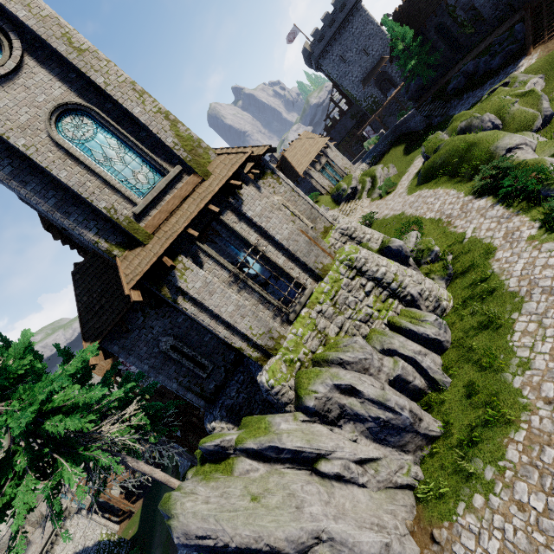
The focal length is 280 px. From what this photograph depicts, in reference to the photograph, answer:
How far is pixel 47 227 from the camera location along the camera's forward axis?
14086mm

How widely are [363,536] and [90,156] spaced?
1453cm

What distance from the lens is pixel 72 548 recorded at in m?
27.0

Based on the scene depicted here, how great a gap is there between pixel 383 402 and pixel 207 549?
653cm

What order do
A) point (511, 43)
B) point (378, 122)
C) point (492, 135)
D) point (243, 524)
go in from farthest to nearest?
1. point (378, 122)
2. point (511, 43)
3. point (492, 135)
4. point (243, 524)

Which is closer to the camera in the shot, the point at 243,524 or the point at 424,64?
the point at 243,524

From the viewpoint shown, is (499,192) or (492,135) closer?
(499,192)

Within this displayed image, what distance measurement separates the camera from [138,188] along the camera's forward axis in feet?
33.3

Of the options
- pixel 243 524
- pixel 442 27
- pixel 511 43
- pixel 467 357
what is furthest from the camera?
pixel 442 27

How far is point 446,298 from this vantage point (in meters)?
12.3

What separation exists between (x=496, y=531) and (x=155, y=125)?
15826 mm

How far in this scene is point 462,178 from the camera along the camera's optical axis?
17453 mm

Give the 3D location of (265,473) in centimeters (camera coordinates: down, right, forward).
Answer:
(634, -38, 895)

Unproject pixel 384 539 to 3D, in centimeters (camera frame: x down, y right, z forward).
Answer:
(712, 292, 751)

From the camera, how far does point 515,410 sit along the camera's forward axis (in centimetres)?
804

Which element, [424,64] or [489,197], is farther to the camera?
[424,64]

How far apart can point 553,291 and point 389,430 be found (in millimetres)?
7218

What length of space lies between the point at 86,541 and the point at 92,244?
36598 millimetres

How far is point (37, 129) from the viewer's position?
921 cm

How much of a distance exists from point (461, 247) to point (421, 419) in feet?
29.9

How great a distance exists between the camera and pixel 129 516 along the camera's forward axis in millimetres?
37562

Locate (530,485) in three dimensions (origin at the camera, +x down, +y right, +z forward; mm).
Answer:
(5190, 6313, 6906)

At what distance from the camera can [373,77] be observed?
49344 millimetres
